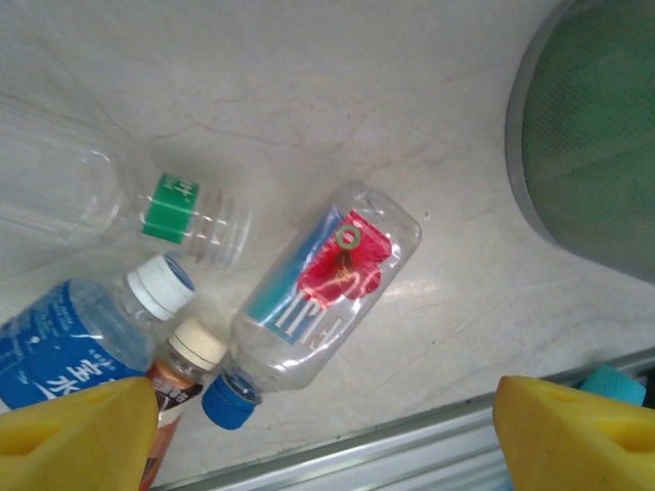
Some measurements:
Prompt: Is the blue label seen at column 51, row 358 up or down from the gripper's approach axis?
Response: Down.

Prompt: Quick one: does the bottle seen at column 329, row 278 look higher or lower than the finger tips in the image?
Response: Higher.

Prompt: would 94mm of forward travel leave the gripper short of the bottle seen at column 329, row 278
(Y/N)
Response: Y.

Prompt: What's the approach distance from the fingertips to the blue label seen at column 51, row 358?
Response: 6.9cm.

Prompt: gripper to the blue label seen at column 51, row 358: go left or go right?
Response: Left.

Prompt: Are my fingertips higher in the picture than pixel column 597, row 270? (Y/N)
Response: N.

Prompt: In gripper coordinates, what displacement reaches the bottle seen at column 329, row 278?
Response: Right: 0.3cm / down: 3.8cm / forward: 11.9cm.

